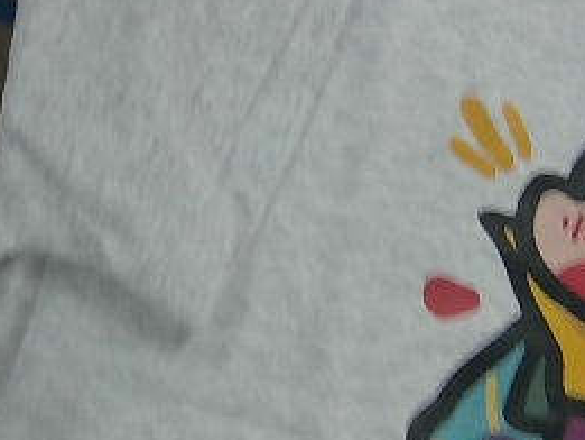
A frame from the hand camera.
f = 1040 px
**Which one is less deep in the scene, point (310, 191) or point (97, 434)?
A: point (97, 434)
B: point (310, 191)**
A: point (97, 434)

